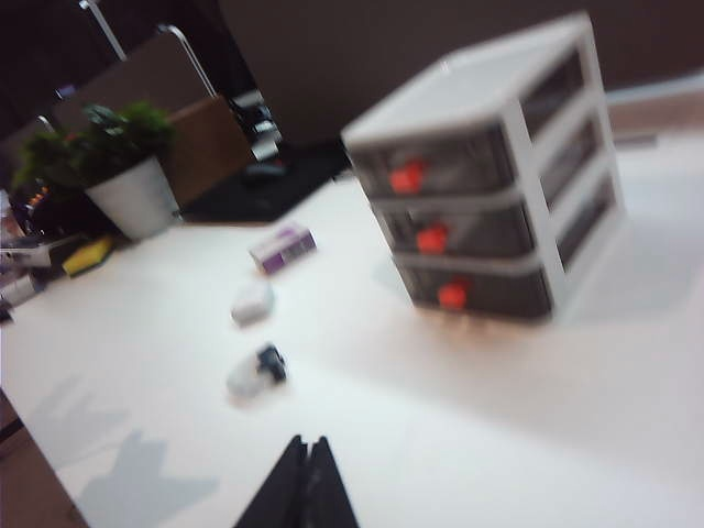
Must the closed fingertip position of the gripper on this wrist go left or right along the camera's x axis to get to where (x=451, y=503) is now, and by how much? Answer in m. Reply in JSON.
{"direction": "right", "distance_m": 0.060}

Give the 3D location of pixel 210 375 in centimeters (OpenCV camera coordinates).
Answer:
(-14.4, 11.0, 48.7)

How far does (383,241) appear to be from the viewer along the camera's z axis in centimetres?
58.7

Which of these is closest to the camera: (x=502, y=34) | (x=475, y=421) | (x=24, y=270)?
(x=475, y=421)

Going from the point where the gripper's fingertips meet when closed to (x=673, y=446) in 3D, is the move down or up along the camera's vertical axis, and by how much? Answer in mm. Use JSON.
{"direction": "down", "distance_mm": 56}

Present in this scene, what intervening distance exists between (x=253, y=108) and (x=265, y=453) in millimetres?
1438

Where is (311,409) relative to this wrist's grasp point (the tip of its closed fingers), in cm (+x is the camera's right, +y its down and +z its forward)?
(-2.7, 7.7, 29.1)

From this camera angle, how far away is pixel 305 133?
1069mm

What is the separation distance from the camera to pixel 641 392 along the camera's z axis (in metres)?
0.286

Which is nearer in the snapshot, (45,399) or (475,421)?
(475,421)

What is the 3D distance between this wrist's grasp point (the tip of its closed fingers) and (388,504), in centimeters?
22.2

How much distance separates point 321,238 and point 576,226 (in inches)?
14.20

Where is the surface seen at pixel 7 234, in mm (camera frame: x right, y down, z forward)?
(-859, -68, 1228)

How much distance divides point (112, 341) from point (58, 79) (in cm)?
355.1

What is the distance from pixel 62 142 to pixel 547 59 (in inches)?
37.63

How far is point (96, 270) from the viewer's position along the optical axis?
1.002m

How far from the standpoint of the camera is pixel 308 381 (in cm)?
41.8

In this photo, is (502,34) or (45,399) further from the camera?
(502,34)

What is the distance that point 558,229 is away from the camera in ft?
1.167

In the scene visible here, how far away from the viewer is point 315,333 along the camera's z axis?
18.70 inches

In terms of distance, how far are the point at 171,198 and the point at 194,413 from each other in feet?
2.439

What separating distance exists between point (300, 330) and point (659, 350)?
0.998ft

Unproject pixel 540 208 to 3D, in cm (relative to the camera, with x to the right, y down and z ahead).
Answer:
(12.1, -3.6, 33.2)

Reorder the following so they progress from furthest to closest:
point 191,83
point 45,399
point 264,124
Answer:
1. point 264,124
2. point 191,83
3. point 45,399

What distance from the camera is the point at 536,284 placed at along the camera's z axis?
34.5 cm

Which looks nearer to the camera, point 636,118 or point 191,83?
point 636,118

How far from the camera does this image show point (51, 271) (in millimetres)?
1078
